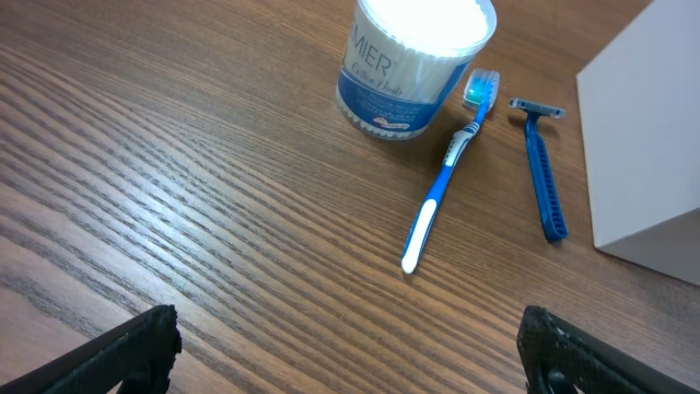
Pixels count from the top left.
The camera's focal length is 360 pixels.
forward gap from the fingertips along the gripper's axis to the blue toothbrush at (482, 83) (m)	0.220
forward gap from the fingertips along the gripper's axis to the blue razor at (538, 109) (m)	0.204
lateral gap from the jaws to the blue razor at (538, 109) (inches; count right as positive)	5.7
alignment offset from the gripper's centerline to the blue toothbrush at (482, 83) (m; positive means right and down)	[0.104, -0.030]
